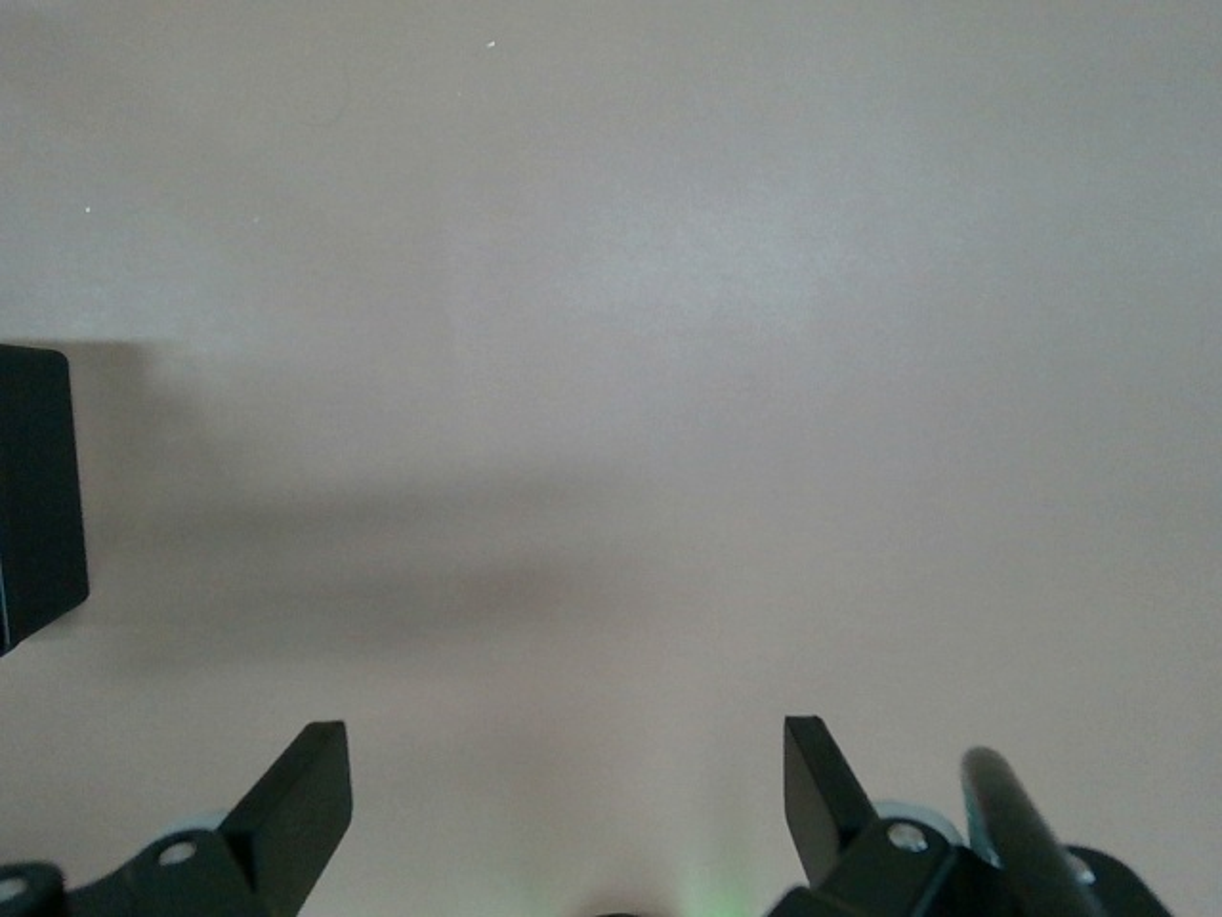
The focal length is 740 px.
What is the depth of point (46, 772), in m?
0.678
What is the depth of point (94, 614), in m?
0.657
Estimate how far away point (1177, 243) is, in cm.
61.1
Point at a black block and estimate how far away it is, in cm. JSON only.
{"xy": [44, 574], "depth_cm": 57.4}
